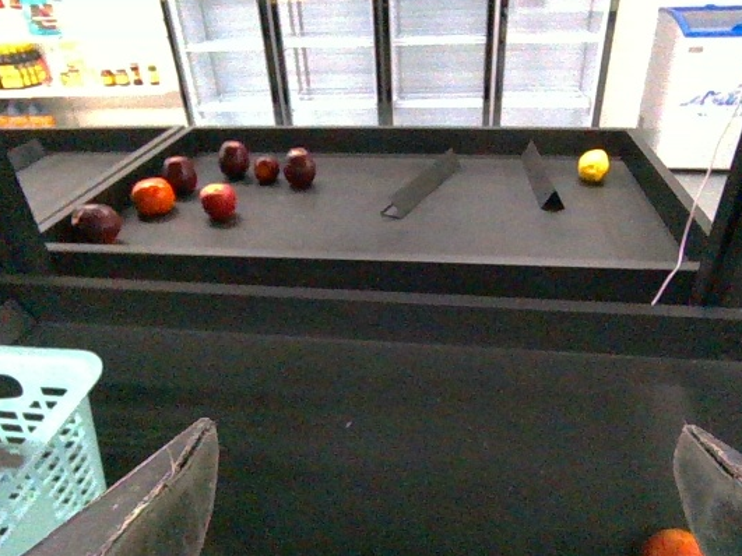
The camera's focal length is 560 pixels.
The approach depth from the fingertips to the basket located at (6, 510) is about 20 cm.
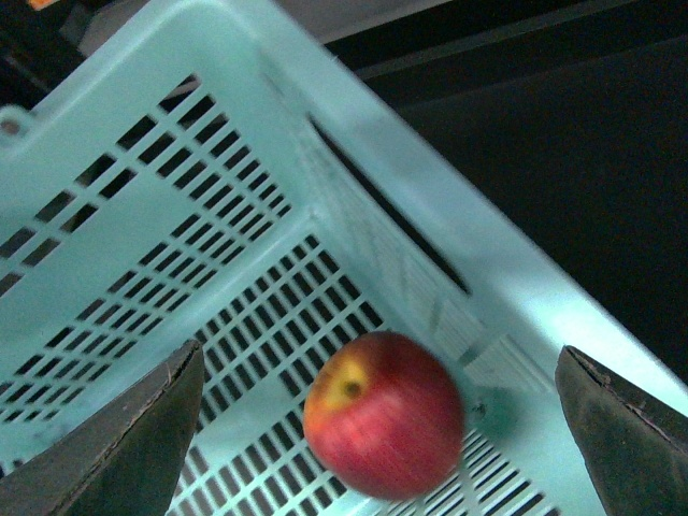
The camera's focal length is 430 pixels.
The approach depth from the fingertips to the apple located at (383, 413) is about 6 cm.
